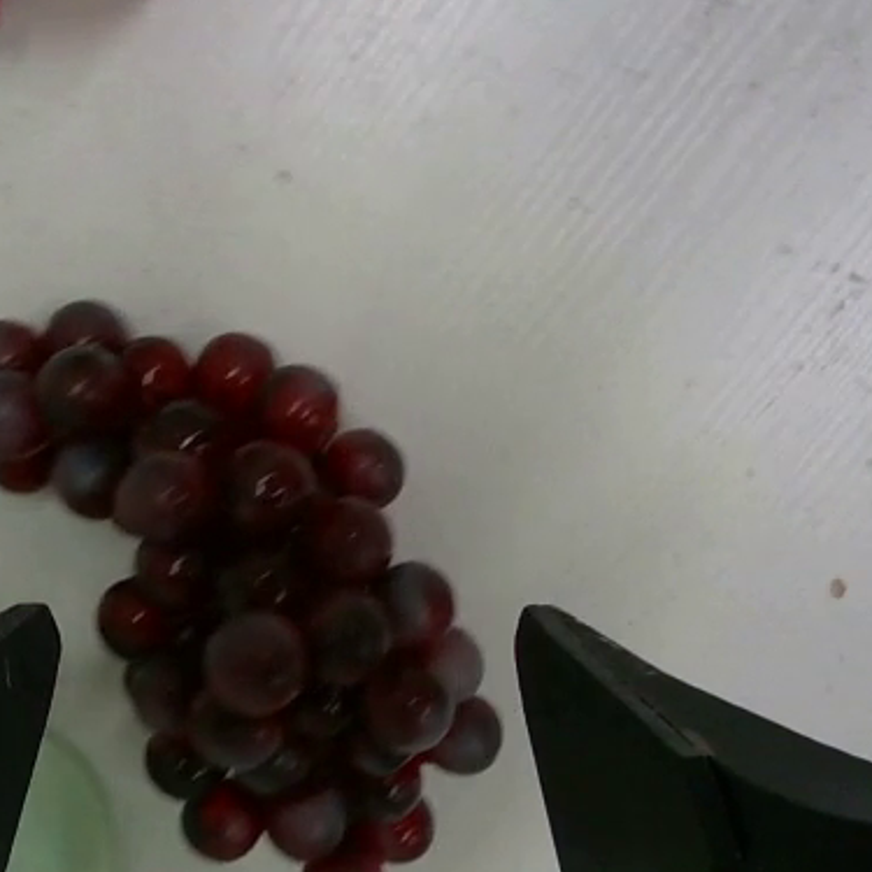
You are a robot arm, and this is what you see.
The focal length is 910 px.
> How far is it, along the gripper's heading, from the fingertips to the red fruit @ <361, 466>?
Roughly 5.7cm
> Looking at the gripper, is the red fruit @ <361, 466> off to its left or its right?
Right
